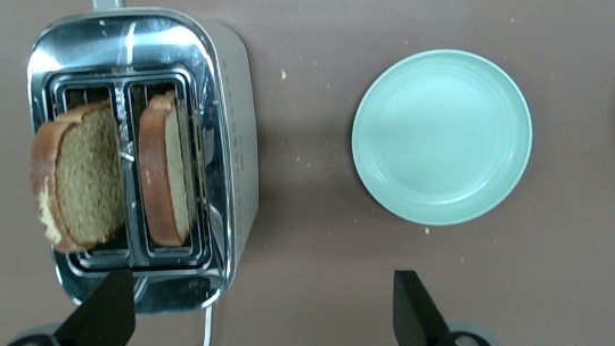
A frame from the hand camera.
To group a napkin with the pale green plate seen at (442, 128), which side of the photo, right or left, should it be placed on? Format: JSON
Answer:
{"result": "right"}
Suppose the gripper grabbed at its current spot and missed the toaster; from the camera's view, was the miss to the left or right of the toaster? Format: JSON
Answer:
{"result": "right"}
